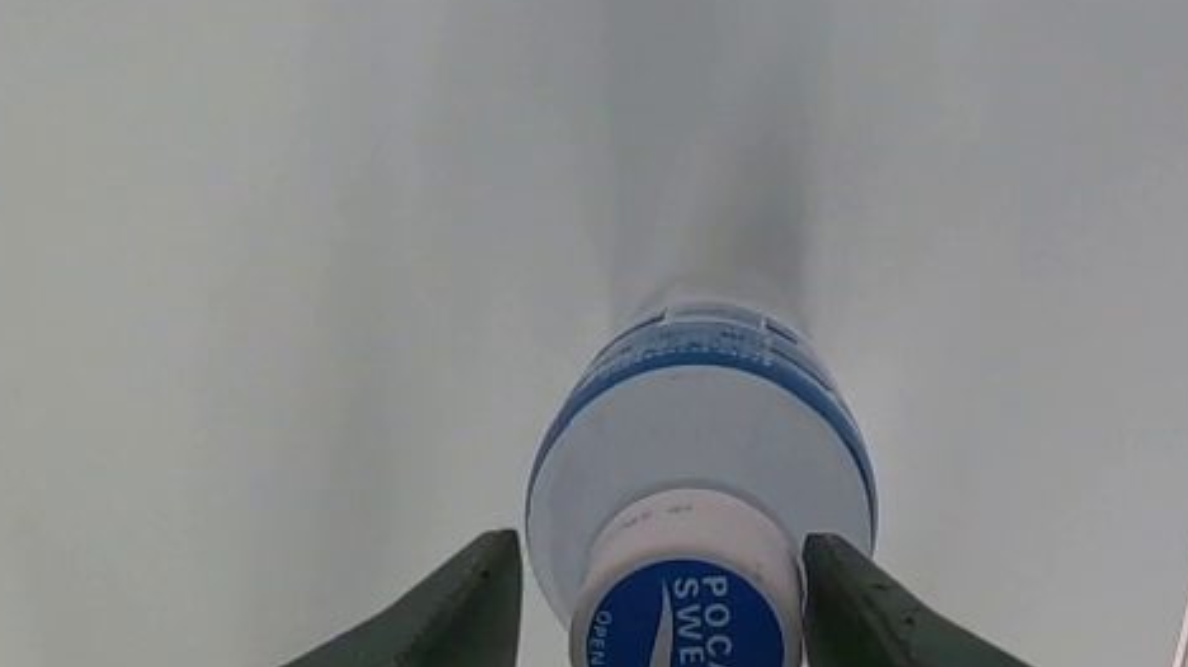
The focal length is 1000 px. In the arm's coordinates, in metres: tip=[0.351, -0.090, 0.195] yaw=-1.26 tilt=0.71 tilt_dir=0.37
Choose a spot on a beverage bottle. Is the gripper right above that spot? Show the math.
Beverage bottle: pixel (701, 417)
Going straight down, the gripper lands at: (658, 546)
Error right in the image ≈ 0.006 m
Error up in the image ≈ 0.018 m
Image right, in the arm's axes = (cos(yaw), sin(yaw)) = (cos(-1.26), sin(-1.26)) = (0.306, -0.952)
Image up, in the arm's axes = (-sin(yaw), cos(yaw)) = (0.952, 0.306)
Move = error right × image right + error up × image up = 0.006 × (0.306, -0.952) + 0.018 × (0.952, 0.306) = (0.019, 0.000) m
Target = tip + move = (0.351, -0.090) + (0.019, 0.000) = (0.370, -0.090) m
Length of the move = √(0.019² + 0.000²) = 0.019 m
Lined up (within 0.02 m)? 0.019 < 0.02, so yes
